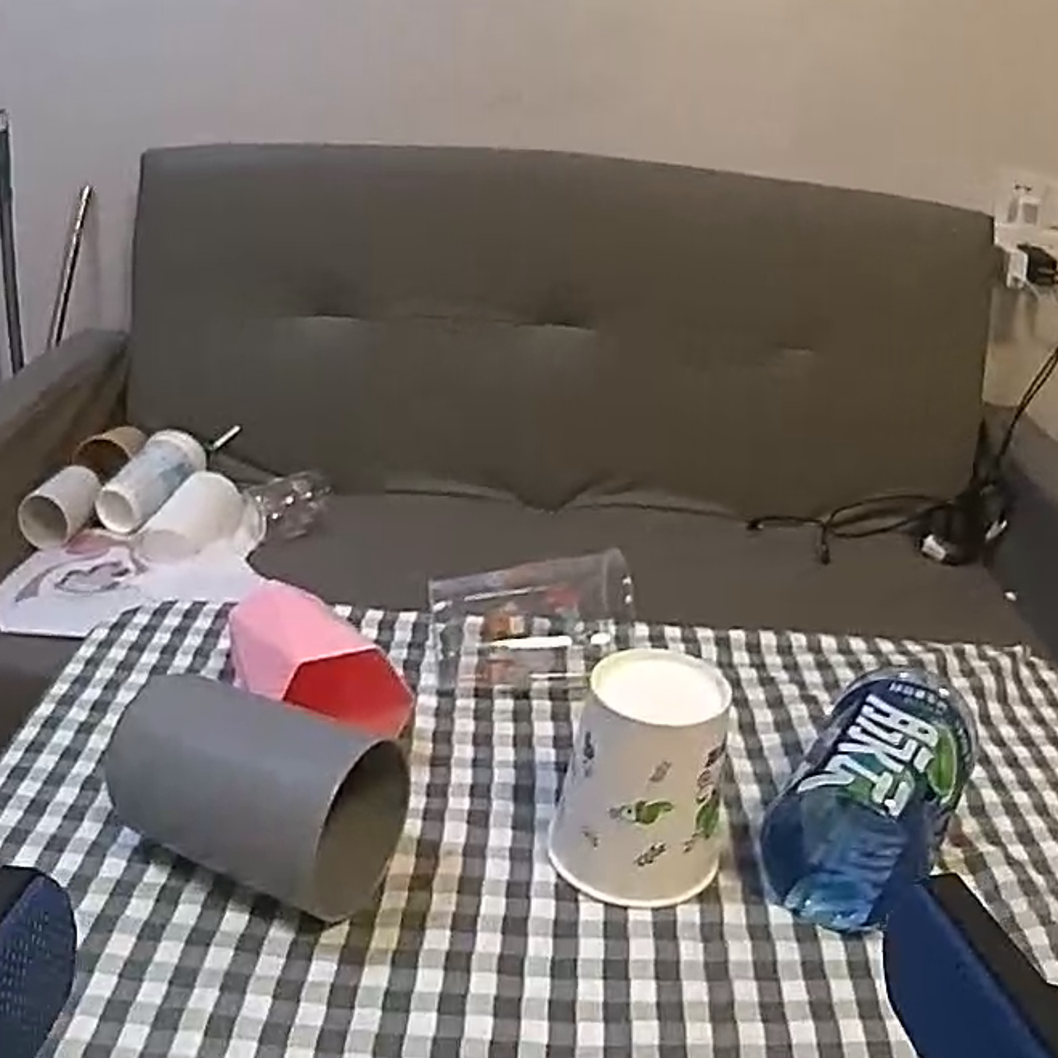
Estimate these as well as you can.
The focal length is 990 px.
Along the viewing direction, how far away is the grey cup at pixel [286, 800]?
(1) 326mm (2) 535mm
1
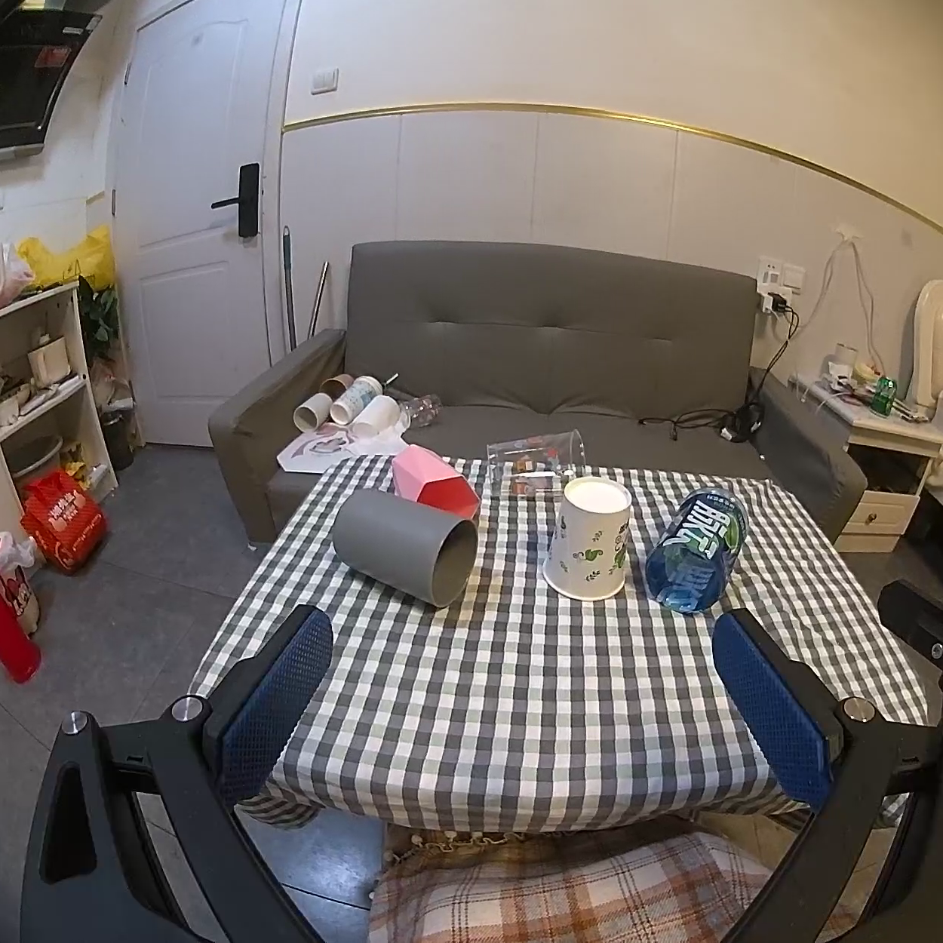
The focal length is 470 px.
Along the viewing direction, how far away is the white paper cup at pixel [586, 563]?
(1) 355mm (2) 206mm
1
